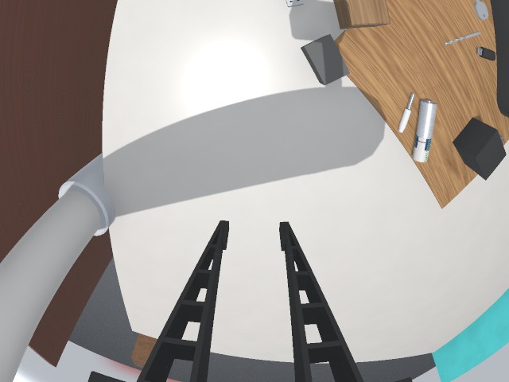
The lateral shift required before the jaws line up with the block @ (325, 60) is 2.3 inches right.
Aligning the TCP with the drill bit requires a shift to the right.
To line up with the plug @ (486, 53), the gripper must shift right.
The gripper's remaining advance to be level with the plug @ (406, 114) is 3.8 inches.
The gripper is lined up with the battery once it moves 6.8 inches right and 1.8 inches up.
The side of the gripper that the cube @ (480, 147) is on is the right.
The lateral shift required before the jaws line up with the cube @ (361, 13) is 3.2 inches right.
